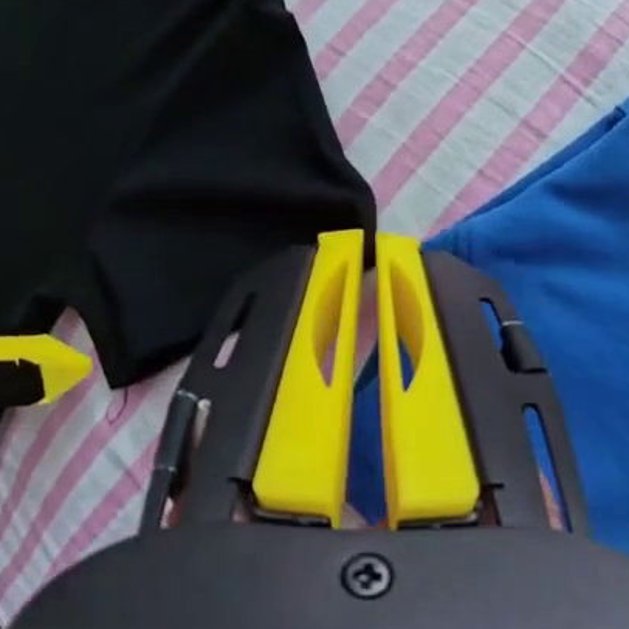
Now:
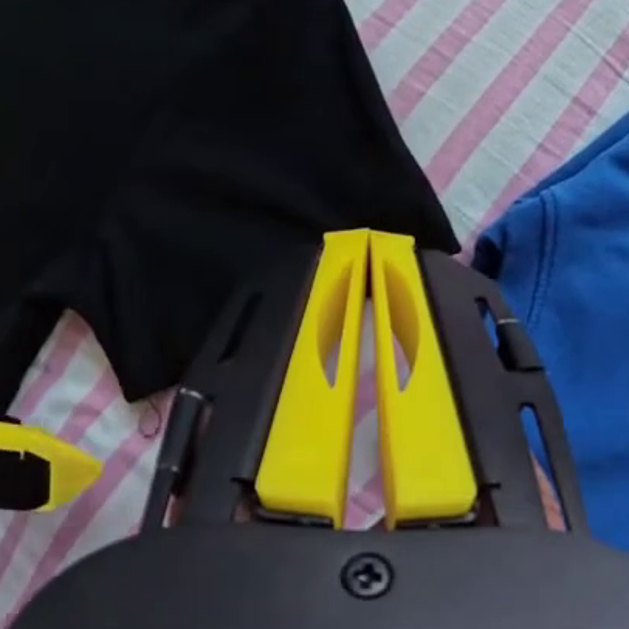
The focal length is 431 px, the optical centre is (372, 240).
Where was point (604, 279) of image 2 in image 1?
[528, 318]
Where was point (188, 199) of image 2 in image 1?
[158, 217]
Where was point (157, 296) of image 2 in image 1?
[129, 301]
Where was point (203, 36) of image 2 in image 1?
[180, 72]
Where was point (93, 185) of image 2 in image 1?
[91, 201]
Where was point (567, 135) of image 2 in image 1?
[511, 160]
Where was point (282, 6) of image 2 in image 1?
[244, 43]
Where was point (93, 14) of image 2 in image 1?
[101, 51]
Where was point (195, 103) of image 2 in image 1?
[170, 132]
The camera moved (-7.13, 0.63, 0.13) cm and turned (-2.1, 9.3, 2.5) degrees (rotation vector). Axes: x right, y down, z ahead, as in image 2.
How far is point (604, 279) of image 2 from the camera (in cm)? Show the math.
In image 1: (528, 318)
Lens distortion: too large to triangulate
Estimated depth ≈ 18.7 cm
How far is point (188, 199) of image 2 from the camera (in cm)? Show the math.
In image 1: (158, 217)
Lens distortion: too large to triangulate
Estimated depth ≈ 22.0 cm
